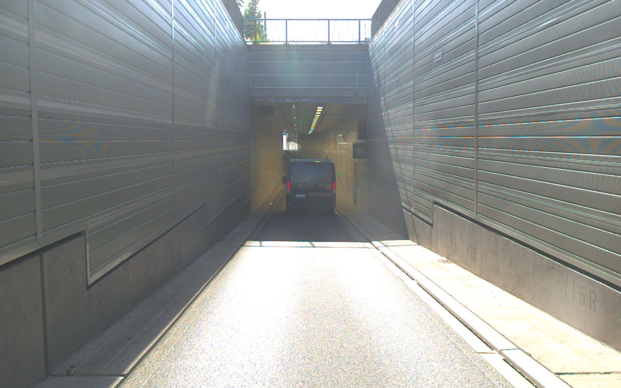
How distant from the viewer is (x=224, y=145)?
1574 cm

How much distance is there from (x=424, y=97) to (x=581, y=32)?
748 centimetres

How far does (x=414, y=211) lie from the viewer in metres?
14.9

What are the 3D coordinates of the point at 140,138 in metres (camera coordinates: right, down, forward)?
(-2.10, -0.65, 7.24)

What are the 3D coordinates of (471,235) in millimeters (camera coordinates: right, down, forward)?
(2745, 677, 10049)

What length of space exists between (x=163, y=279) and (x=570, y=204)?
540 cm

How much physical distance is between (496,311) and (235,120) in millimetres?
12822

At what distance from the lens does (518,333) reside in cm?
599

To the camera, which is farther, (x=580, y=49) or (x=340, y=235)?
(x=340, y=235)

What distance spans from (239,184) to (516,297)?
12790 mm

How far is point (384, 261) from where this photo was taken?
37.5 ft

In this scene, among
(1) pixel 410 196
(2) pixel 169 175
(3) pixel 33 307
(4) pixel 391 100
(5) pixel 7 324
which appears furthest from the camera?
(4) pixel 391 100

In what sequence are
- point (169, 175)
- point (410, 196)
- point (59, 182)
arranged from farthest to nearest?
1. point (410, 196)
2. point (169, 175)
3. point (59, 182)

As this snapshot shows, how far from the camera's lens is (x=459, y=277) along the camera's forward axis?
9.25 m

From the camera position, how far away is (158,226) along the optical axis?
8.16 m

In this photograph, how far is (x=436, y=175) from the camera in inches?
489

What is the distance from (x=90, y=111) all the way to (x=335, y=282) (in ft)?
15.2

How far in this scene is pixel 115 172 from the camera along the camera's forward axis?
623 centimetres

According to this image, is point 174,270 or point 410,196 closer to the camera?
point 174,270

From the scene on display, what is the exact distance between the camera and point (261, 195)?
102 feet

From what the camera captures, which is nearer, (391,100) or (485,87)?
(485,87)

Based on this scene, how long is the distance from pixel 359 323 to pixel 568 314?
7.49ft

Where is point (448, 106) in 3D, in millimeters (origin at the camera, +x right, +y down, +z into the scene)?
(2664, -1600, 11308)
